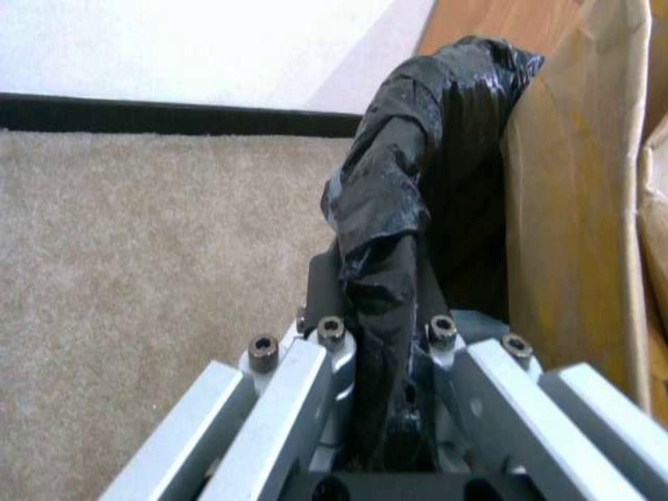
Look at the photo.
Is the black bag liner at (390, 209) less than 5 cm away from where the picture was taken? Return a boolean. False
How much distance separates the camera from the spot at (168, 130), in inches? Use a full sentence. From where the picture was taken, the spot at (168, 130) is about 25.7 in away.
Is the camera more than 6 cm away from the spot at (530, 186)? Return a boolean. True
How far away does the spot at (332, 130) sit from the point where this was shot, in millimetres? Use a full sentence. The depth of the spot at (332, 130) is 854 mm.
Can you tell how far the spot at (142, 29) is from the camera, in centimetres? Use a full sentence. The range from the camera to the spot at (142, 29) is 54.1 cm.
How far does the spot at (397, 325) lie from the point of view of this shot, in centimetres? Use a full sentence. Along the camera's viewing axis, the spot at (397, 325) is 9.5 cm out.
